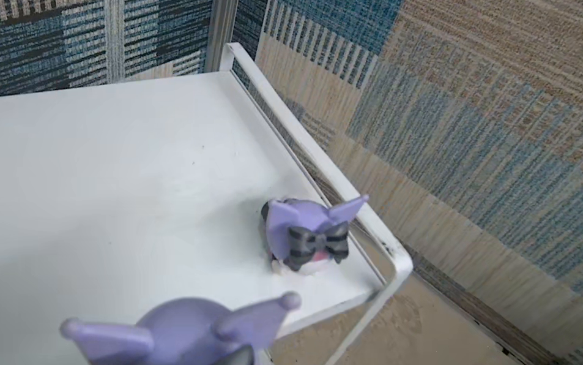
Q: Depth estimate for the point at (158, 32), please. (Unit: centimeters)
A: The camera is separated from the point at (158, 32) by 66.9 cm.
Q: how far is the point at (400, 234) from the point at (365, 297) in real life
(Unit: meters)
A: A straight line from the point at (365, 297) to the point at (400, 234) would be 0.552 m long.
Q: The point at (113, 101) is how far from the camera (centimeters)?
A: The point at (113, 101) lies at roughly 27.0 cm from the camera.
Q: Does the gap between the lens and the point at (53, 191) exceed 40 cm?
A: No
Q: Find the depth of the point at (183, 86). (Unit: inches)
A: In this image, the depth of the point at (183, 86) is roughly 12.1 in.
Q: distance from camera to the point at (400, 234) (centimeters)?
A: Seen from the camera, the point at (400, 234) lies at a depth of 76.6 cm.
